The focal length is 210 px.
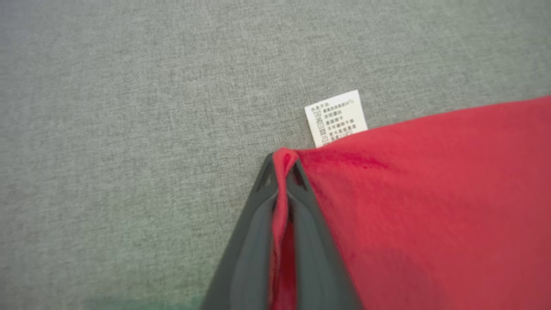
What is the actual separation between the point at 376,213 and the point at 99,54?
0.163 meters

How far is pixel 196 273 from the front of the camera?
8.4 centimetres

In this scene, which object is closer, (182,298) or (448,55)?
(182,298)

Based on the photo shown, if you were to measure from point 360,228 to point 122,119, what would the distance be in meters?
0.121

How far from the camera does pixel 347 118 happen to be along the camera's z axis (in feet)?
0.320

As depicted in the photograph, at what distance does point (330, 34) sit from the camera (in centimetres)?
11.2

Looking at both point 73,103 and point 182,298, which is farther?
point 73,103

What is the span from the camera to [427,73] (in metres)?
0.105

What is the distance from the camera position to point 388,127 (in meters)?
0.097

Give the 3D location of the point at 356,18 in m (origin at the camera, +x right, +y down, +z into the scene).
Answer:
(0.045, -0.072, 0.115)

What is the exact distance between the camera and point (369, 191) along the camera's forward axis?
9.1 cm

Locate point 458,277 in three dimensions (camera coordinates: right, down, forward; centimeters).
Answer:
(7.4, 5.3, 8.1)

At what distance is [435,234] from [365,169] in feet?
0.127

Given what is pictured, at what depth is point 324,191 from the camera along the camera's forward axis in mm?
90

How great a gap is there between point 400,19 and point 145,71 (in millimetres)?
141

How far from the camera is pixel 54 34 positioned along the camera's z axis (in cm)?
11.9

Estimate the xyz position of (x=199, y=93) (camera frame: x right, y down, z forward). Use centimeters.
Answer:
(-3.8, -2.7, 10.4)

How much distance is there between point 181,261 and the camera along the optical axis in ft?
0.279

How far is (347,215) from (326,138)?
0.034 metres

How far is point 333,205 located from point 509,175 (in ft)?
0.273
